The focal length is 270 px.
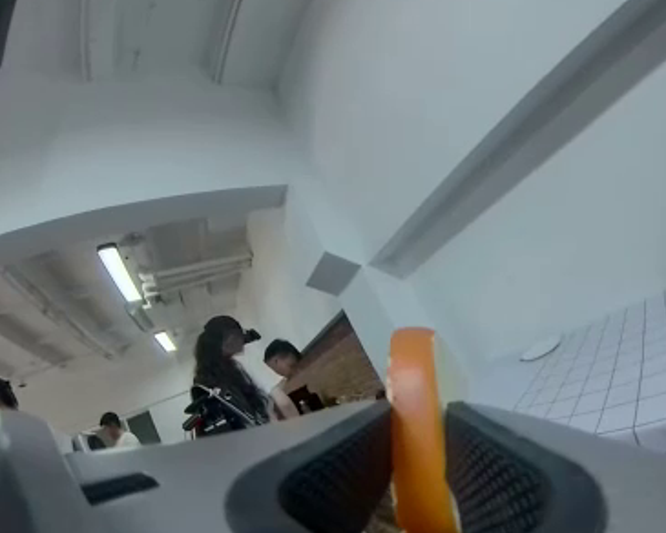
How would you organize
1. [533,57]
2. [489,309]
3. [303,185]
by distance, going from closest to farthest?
[533,57] < [489,309] < [303,185]

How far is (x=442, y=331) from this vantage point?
1.073 m

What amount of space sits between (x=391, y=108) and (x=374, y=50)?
0.736 feet

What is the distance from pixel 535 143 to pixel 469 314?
0.649m

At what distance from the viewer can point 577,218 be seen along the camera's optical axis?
54.6cm

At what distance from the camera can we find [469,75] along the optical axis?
0.553 m

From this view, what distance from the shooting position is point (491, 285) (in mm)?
831

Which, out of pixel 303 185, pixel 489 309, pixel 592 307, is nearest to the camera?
pixel 592 307

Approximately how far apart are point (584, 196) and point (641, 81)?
0.346 meters

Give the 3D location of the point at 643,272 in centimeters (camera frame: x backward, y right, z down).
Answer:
(-42.2, 78.7, 2.2)

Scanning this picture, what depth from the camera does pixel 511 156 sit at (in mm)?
659

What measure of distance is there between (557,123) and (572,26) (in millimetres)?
265

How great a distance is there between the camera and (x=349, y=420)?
9.5 cm

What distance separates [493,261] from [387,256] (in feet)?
1.569

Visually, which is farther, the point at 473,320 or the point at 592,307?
the point at 473,320

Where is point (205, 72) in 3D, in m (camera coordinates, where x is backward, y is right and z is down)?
(-1.427, -0.805, -1.091)

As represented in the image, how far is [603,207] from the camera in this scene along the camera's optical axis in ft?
1.576

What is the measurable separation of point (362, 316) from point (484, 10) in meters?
1.227

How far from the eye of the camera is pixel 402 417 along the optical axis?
0.334ft

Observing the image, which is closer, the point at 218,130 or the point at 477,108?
the point at 477,108

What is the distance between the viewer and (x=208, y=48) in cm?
133.0

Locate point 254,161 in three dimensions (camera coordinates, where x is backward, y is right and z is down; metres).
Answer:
(-1.356, -0.402, -0.508)

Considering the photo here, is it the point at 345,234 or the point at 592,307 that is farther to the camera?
the point at 345,234
